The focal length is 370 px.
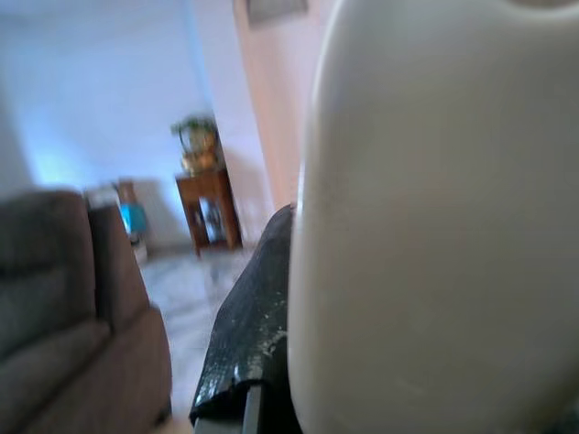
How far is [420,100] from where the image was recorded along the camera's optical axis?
6.4 cm

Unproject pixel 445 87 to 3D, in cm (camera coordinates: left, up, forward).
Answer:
(-2.7, 2.2, 6.4)

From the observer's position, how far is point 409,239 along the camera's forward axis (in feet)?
0.209

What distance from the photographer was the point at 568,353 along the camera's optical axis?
2.40 inches

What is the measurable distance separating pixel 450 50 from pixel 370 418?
6.4cm

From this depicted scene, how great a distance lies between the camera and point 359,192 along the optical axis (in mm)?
64

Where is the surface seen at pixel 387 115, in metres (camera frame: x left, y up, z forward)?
(-0.017, 0.018, 0.064)

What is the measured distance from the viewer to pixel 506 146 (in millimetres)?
61

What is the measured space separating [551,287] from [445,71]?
4.0cm

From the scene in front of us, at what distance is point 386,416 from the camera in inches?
2.58

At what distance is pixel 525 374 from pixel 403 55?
0.058m

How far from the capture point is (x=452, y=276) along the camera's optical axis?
0.206 ft

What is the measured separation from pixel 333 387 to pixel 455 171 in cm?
4.2

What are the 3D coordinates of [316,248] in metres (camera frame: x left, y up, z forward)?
(-0.005, -0.005, 0.064)

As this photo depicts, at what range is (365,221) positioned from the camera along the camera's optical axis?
0.213ft

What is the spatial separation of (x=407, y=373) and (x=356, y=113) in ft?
0.153

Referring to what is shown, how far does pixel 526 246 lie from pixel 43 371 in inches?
43.35

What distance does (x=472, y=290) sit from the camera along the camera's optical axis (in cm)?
6.3
